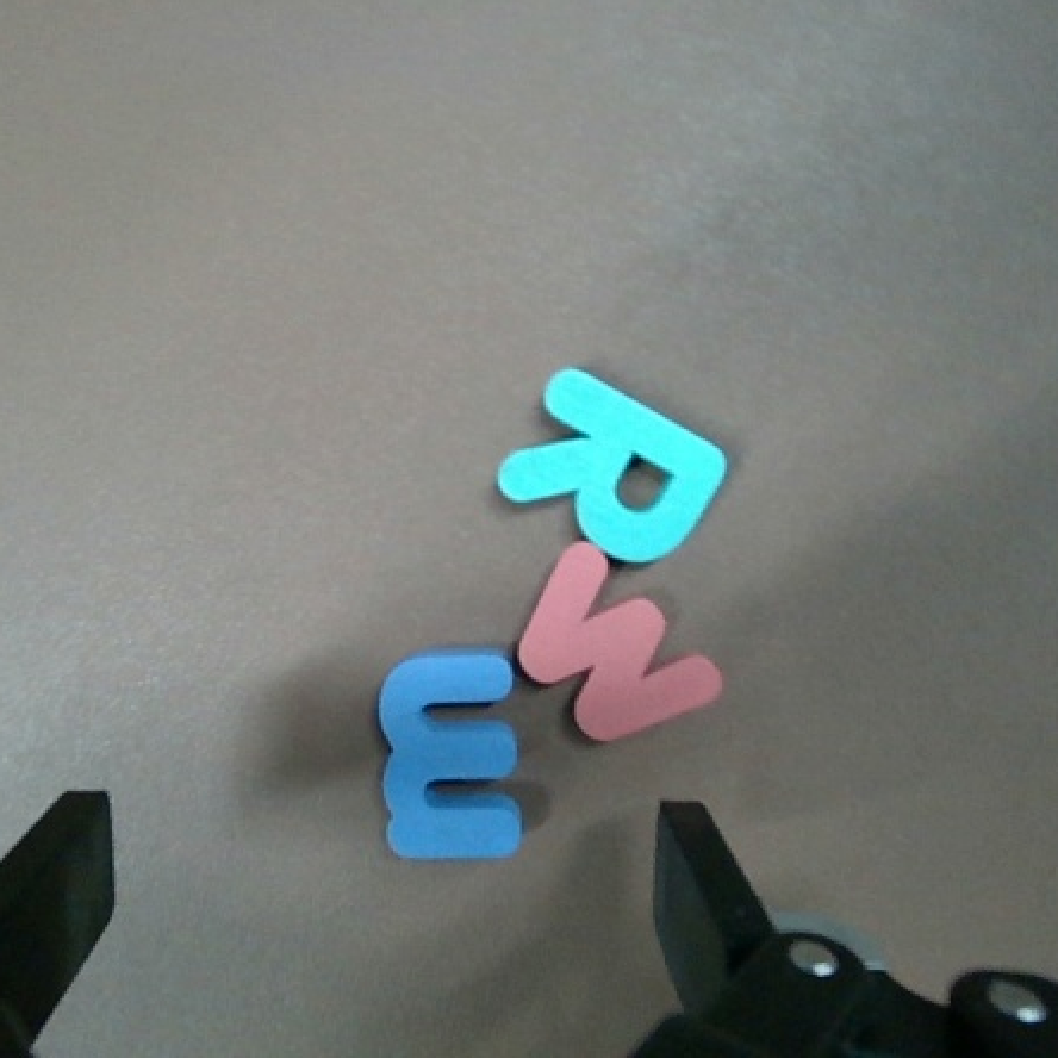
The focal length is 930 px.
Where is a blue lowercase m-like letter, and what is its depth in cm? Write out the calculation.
Pixel: (432, 825)
Endpoints: (443, 649), (456, 856)
Apparent size = sqrt((456 - 443)**2 + (856 - 649)**2) = 207 px
Physical size ~ 3.7 cm
Distance from the camera = focal length * physical size / apparent size = 930 * 3.7 / 207 = 16.6 cm
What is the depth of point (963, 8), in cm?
16.0
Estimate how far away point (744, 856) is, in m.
0.165
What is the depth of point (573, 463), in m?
0.160
